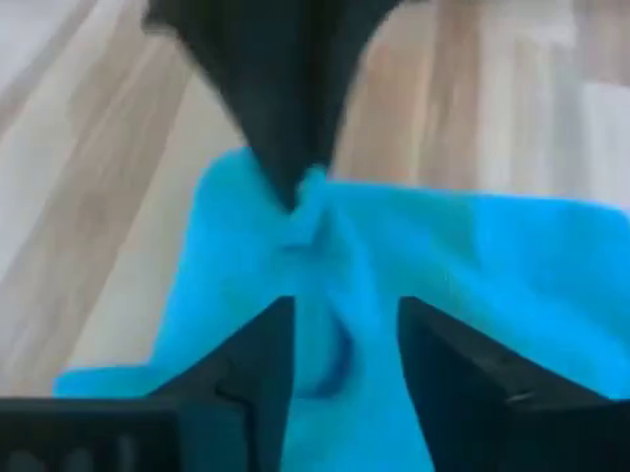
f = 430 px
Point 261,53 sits 118 millimeters from the camera.
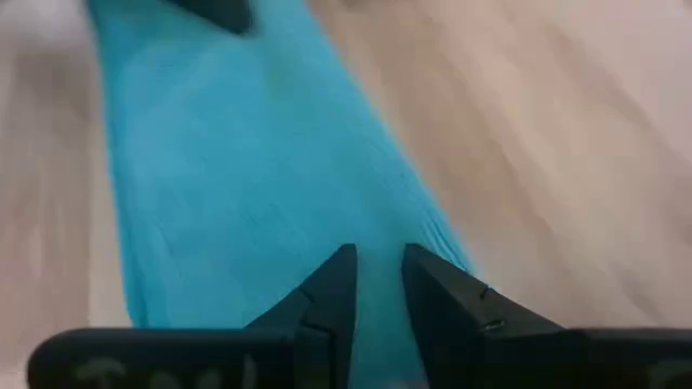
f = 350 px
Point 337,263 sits 88 millimeters from the camera.
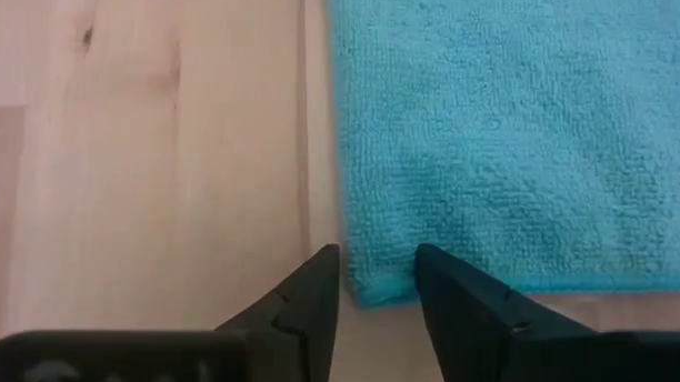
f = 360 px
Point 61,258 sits 105 millimeters from the camera.
